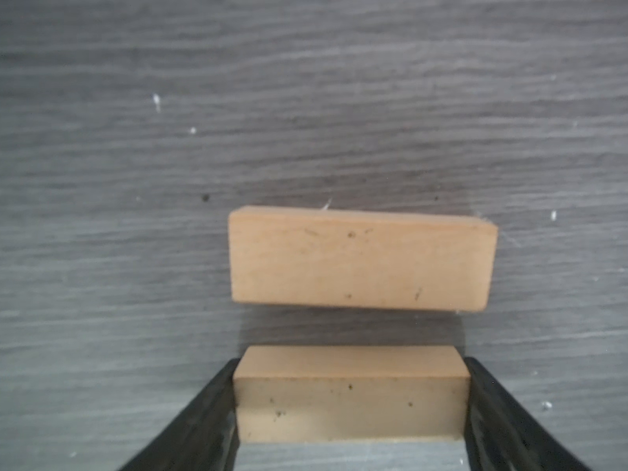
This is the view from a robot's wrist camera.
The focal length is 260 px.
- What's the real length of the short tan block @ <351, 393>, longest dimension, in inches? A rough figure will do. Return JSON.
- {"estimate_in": 3}
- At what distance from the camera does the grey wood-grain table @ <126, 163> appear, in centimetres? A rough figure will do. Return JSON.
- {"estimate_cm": 8}
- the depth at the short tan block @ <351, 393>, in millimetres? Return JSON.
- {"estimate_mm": 78}
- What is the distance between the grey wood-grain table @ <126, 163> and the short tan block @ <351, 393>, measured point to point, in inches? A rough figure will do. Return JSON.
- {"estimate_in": 4}
